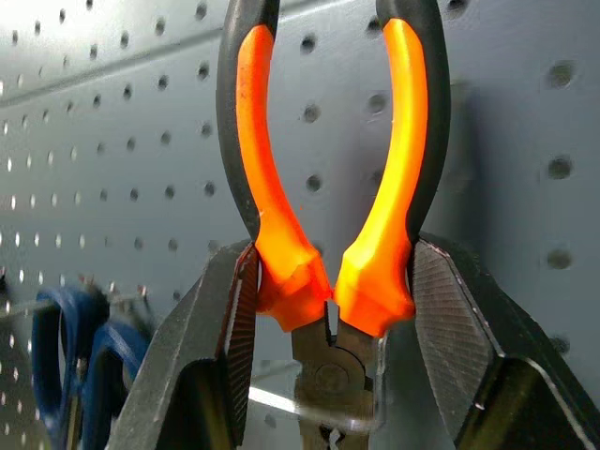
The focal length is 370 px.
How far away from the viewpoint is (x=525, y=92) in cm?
10.4

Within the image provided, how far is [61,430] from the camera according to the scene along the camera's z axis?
20.3 centimetres

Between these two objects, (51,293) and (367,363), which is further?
(51,293)

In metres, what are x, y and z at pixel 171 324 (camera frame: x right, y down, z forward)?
(-0.024, 0.019, 0.069)

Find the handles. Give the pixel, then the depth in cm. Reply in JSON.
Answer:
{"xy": [280, 273], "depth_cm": 8.7}

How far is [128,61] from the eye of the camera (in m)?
0.179

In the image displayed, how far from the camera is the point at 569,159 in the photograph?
0.102 metres

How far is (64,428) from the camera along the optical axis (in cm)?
20.1

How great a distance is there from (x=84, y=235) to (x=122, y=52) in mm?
103

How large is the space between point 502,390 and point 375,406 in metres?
0.055

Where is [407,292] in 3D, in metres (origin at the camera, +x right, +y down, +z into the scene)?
(0.026, 0.016, 0.087)

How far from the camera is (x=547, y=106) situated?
103mm

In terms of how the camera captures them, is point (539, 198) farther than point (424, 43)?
Yes

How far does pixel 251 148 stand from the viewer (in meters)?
0.082

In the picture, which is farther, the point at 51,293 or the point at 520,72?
the point at 51,293

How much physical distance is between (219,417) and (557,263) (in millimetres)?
102

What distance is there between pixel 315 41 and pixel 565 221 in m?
0.100

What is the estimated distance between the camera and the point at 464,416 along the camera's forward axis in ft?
0.222
